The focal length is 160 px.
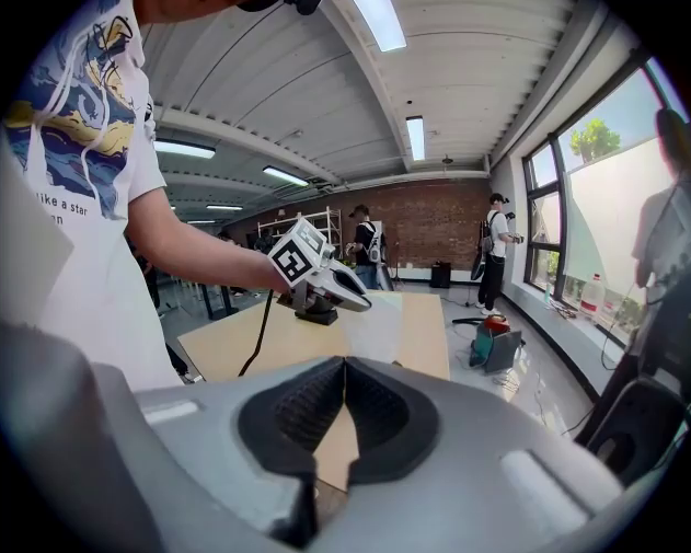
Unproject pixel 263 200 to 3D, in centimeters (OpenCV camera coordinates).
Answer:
(-285.7, -261.8, 510.3)

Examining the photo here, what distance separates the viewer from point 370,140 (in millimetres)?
2408

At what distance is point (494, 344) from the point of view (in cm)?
95.8

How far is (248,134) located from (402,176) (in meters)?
3.127

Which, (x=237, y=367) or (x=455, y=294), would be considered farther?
(x=455, y=294)

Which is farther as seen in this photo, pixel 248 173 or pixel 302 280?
pixel 248 173

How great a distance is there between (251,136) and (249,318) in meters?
2.733

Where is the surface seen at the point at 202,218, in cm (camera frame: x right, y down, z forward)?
(-549.6, -219.9, 496.2)

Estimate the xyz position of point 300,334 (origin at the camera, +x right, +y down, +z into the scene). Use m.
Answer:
(-0.179, 0.232, 0.629)

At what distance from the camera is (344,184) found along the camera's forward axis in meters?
3.894

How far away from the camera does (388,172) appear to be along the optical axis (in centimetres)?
375.7

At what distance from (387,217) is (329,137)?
2.319m

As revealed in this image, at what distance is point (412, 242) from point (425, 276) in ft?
3.020

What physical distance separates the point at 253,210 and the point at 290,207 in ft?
5.753

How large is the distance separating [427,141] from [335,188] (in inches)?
98.04

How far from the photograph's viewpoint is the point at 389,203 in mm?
3863

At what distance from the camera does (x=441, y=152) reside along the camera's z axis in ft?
8.508

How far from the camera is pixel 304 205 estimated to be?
488.0 centimetres

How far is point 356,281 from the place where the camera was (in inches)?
12.42

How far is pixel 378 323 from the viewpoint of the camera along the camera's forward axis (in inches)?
12.11

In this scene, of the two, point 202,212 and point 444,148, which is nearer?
point 444,148

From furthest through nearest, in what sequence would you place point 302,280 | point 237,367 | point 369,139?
point 369,139 → point 237,367 → point 302,280

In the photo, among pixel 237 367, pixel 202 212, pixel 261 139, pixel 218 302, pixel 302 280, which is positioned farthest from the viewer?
pixel 202 212
